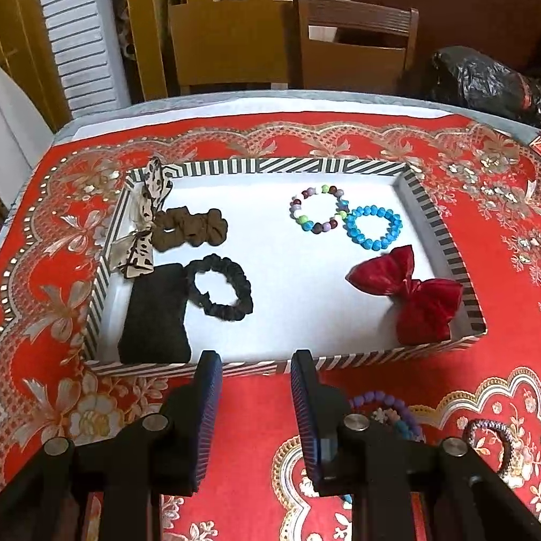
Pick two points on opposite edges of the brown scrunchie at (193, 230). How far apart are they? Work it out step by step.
Physical size ≈ 4.1 cm
Edges: (186, 206), (190, 246)
Size in the image = √((190 - 186)² + (246 - 206)²) = 40 px
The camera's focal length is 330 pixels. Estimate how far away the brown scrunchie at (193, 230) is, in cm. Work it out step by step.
Distance = focal length · physical size / size in the image = 330 · 4.1 / 40 = 33.8 cm
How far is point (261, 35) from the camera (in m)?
0.764
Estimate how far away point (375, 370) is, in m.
0.251
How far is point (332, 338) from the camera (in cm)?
26.7
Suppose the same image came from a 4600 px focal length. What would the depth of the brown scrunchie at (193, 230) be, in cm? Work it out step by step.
Distance = focal length · physical size / size in the image = 4600 · 4.1 / 40 = 471.5 cm
